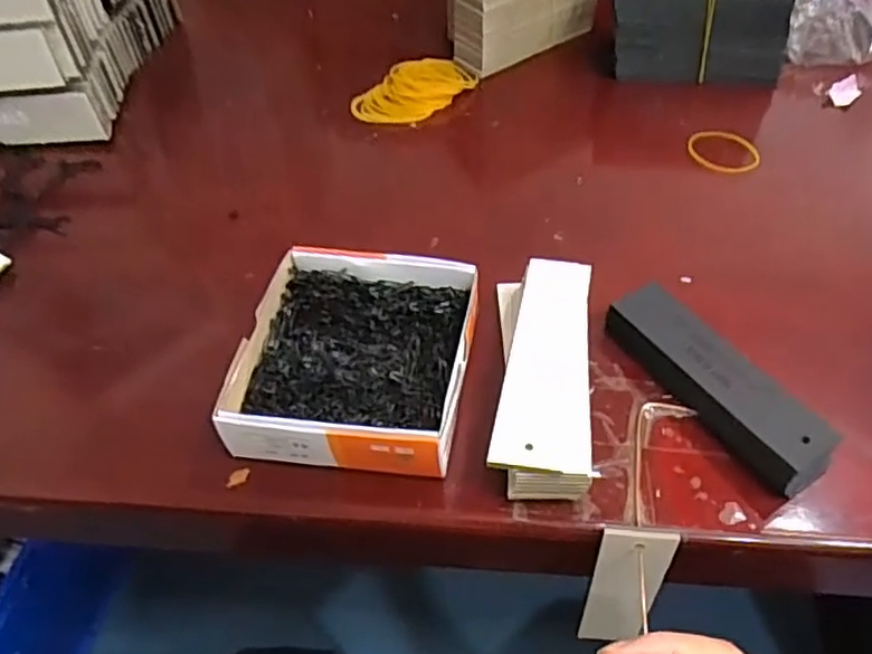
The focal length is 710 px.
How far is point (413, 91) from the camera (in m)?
0.513
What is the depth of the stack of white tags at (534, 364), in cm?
34.0
